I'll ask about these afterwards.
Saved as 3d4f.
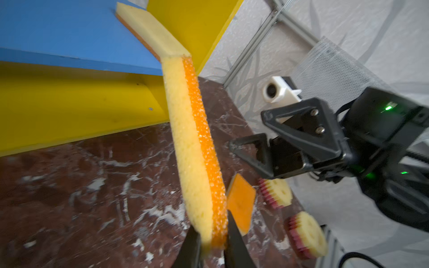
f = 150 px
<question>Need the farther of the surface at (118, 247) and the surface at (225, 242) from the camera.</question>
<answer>the surface at (118, 247)</answer>
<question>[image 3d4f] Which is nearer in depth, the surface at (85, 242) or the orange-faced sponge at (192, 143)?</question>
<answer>the orange-faced sponge at (192, 143)</answer>
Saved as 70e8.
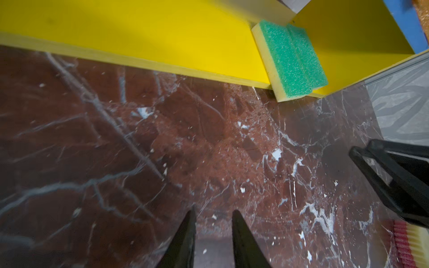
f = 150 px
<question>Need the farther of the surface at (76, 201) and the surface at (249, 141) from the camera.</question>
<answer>the surface at (249, 141)</answer>
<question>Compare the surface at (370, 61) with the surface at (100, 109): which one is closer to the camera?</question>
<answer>the surface at (100, 109)</answer>
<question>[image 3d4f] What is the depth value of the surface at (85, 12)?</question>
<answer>roughly 20.3 centimeters</answer>
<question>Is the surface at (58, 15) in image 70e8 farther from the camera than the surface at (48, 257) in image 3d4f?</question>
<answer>no</answer>
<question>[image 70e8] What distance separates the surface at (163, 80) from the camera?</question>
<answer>roughly 15.1 centimeters</answer>
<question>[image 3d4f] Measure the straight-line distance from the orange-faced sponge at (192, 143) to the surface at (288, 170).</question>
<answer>roughly 16.6 centimeters</answer>
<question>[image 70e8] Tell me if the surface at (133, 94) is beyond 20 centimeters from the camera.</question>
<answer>no</answer>
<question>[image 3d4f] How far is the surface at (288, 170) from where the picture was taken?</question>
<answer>roughly 19.8 centimeters</answer>
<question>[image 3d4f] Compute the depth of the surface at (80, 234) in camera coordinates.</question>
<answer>roughly 18.5 centimeters</answer>
